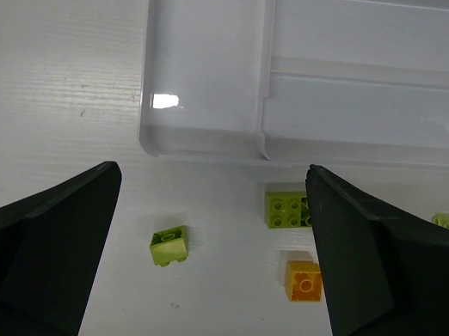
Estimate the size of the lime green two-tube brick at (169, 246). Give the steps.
Real size: about 3.4 cm
Endpoints: (150, 252), (187, 242)
Size in the image = sqrt((187 - 150)^2 + (252 - 242)^2) = 38 px
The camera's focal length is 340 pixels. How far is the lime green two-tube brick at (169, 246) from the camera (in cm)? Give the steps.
Distance from the camera = focal length * real size / size in the image = 340 * 3.4 / 38 = 30.4 cm
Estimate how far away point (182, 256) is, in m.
0.306
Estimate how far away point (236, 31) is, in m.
0.318
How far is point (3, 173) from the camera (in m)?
0.314
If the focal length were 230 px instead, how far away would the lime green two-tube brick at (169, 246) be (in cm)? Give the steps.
Distance from the camera = focal length * real size / size in the image = 230 * 3.4 / 38 = 20.6 cm
